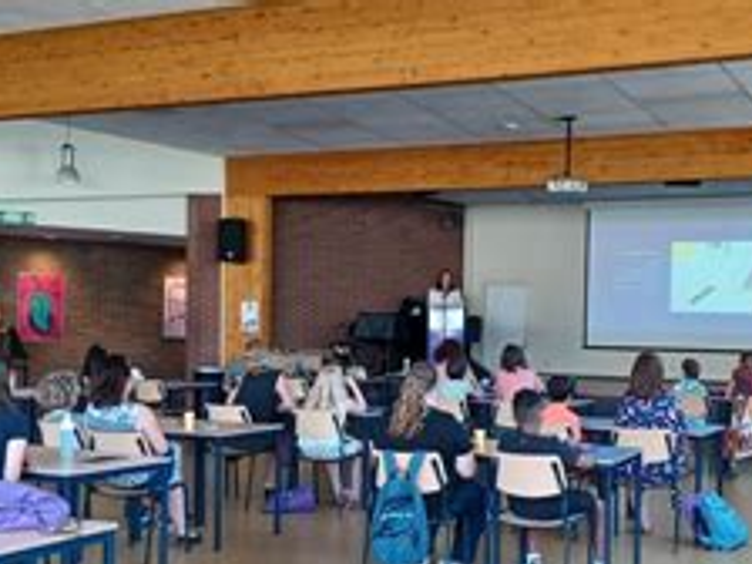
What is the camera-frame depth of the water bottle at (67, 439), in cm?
555.1
